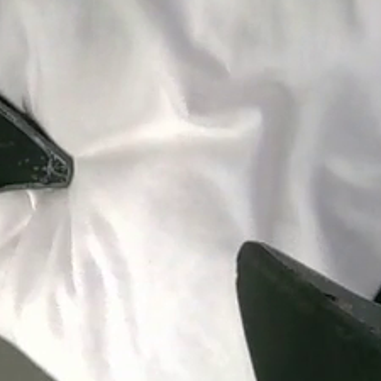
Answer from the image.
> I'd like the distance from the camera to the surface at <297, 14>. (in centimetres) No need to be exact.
23 cm
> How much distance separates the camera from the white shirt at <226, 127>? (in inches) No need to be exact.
10 in
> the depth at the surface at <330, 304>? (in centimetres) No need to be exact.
11 cm
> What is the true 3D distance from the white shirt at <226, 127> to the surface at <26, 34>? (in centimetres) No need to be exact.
9 cm
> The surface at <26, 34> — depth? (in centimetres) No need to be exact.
25 cm
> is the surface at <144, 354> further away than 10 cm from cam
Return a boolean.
True
